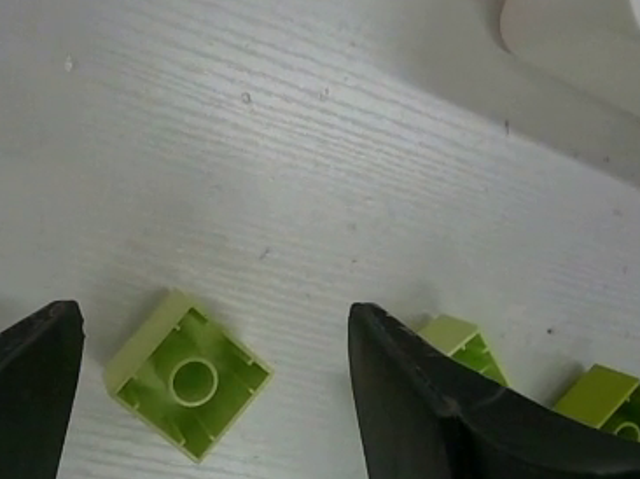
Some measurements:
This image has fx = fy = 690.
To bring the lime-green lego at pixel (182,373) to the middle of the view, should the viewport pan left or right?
left
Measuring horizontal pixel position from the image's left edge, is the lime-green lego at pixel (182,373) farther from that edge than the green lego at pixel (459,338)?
no
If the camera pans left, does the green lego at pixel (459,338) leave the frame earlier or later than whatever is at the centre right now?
earlier
